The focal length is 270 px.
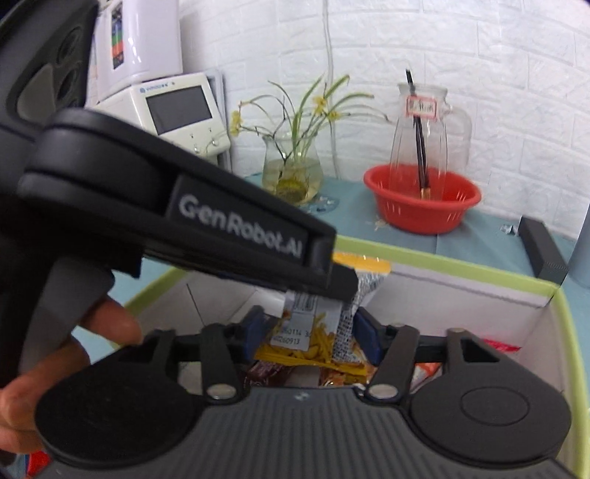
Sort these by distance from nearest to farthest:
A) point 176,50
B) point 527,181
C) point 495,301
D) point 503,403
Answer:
point 503,403, point 495,301, point 527,181, point 176,50

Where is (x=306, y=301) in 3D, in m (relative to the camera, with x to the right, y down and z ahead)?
(0.001, 0.029, 0.140)

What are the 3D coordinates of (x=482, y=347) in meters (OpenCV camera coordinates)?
(0.057, 0.033, 0.071)

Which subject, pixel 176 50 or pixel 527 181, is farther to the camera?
pixel 176 50

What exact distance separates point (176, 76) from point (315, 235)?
0.675 metres

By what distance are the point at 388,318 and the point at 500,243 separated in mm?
270

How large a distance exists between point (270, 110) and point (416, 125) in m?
0.346

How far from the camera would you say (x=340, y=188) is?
54.1 cm

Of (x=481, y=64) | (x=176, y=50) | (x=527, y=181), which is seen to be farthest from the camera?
(x=176, y=50)

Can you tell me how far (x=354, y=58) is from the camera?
1.410ft

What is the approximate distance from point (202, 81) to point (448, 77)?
1.861 feet

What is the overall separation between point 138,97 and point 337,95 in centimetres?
42.1

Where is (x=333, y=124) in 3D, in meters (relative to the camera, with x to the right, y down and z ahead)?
(0.059, -0.249, 0.528)

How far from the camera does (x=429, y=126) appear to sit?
0.355 meters

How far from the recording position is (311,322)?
136mm

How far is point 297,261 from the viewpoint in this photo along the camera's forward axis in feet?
0.232

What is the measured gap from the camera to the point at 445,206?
1.049 feet

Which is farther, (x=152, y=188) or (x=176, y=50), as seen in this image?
(x=176, y=50)

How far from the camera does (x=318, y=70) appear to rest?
477mm

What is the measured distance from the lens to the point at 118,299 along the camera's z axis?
0.289m

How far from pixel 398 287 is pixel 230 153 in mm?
628

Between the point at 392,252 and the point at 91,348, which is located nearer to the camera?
the point at 392,252

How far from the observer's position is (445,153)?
36.9cm
